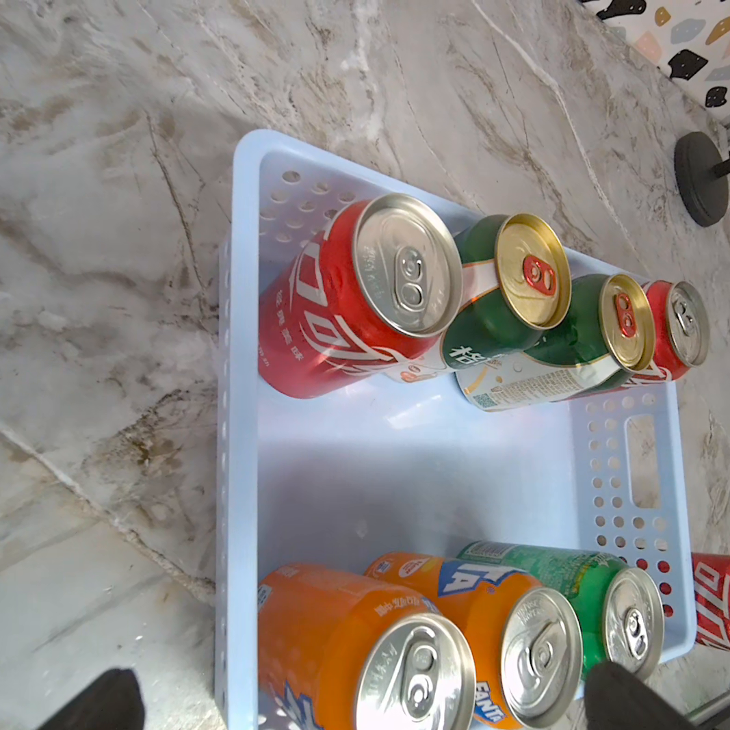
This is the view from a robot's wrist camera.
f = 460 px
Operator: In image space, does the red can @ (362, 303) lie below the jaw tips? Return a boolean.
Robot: false
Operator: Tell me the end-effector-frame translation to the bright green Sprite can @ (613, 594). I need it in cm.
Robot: 12.7 cm right, 8.6 cm down, 10.9 cm forward
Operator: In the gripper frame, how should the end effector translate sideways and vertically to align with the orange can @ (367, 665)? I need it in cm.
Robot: 0.2 cm right, 4.7 cm down
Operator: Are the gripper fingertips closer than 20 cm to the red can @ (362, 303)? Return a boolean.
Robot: true
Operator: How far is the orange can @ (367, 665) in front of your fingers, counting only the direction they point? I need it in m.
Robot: 0.042 m
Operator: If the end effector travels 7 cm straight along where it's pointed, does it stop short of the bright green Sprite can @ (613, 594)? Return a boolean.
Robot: true
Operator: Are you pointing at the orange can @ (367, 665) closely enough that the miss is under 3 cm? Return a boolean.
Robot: false
